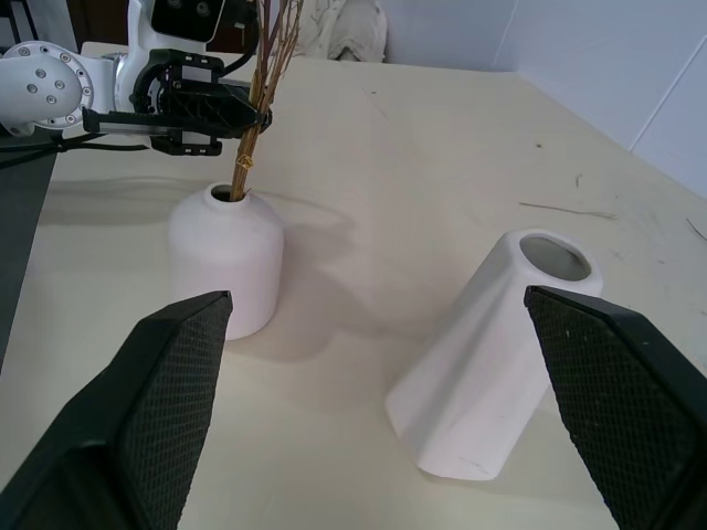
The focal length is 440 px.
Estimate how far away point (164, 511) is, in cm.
6.6
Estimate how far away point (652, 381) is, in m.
0.063
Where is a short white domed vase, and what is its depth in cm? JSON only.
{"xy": [227, 245], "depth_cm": 26.1}
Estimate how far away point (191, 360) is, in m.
0.077
